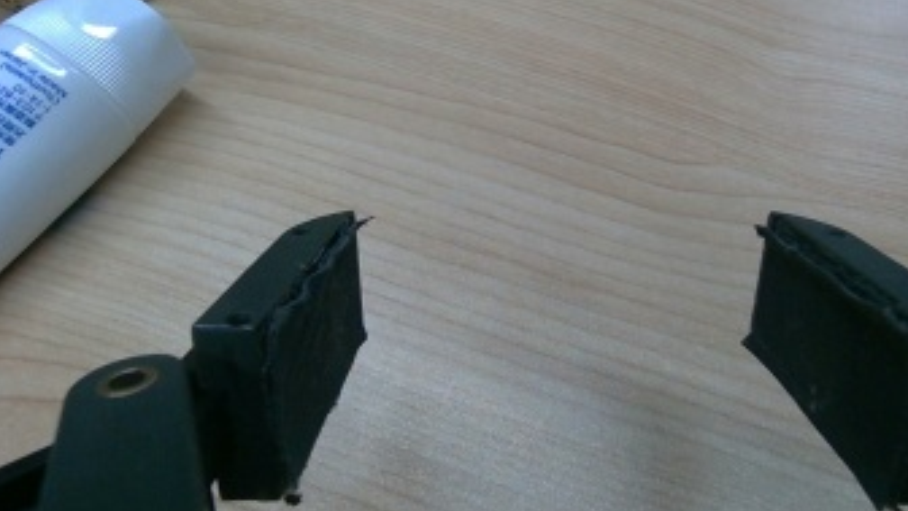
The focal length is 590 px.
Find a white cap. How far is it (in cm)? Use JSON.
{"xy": [87, 20], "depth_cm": 14.4}
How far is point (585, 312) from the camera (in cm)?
14.1
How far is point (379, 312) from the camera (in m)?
0.140
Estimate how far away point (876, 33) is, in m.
0.207
